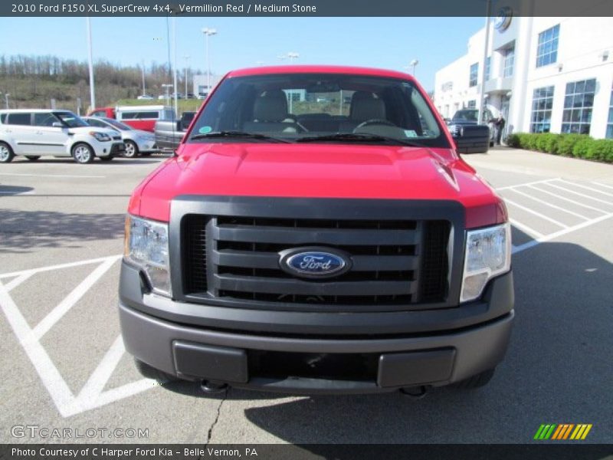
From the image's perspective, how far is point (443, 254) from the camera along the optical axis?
215 cm

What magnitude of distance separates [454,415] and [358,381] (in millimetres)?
963

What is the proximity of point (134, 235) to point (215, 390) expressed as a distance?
2.80ft

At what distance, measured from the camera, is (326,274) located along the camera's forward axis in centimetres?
205

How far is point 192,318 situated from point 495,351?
1435 millimetres

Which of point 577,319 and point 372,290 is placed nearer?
point 372,290

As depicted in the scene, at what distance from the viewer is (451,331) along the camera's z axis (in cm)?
213

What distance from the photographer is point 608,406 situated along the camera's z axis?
2.82m

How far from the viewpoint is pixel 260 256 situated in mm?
2086

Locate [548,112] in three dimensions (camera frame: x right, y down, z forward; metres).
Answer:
(13.66, -6.65, 26.56)

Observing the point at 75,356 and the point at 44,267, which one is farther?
the point at 44,267

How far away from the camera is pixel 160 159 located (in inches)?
770

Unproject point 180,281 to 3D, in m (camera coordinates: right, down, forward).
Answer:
(-0.57, 0.24, 2.14)

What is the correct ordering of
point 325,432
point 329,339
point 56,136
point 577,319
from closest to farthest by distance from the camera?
point 329,339 < point 325,432 < point 577,319 < point 56,136

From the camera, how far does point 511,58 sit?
33.5 meters

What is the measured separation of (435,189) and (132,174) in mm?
13078

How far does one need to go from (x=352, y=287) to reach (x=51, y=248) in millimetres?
5256

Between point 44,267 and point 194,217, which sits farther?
point 44,267

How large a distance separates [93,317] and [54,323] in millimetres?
290

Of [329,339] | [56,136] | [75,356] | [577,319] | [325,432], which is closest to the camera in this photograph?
[329,339]

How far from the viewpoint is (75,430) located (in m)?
2.53

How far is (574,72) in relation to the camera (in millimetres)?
23062

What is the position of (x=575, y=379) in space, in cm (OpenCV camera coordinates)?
(179, 99, 312)
